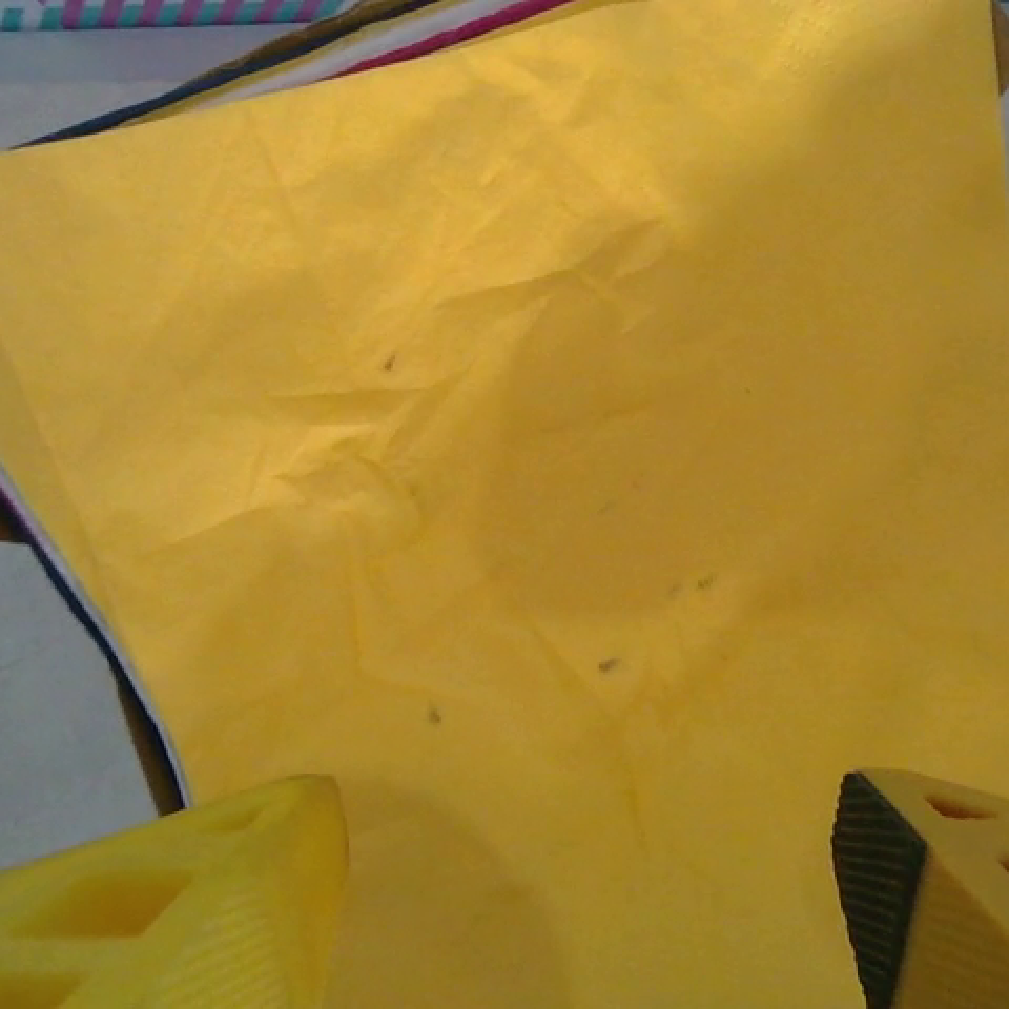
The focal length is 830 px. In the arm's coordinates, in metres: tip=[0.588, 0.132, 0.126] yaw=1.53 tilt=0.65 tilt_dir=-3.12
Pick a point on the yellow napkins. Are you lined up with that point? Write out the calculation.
Yellow napkins: at (547, 421)
Spot straight below the gripper: (607, 755)
Gap right in the image ≈ -0.012 m
Gap up in the image ≈ 0.066 m
Image right, in the arm's axes = (cos(yaw), sin(yaw)) = (cos(1.53), sin(1.53)) = (0.041, 0.999)
Image up, in the arm's axes = (-sin(yaw), cos(yaw)) = (-0.999, 0.041)
Move = gap right * image right + gap up * image up = -0.012 * (0.041, 0.999) + 0.066 * (-0.999, 0.041) = (-0.066, -0.009) m
Target = tip + move = (0.588, 0.132) + (-0.066, -0.009) = (0.522, 0.123) m
Distance to move = sqrt((-0.066)^2 + (-0.009)^2) = 0.067 m
Lined up (within 0.02 m)? 0.067 >= 0.02, so no
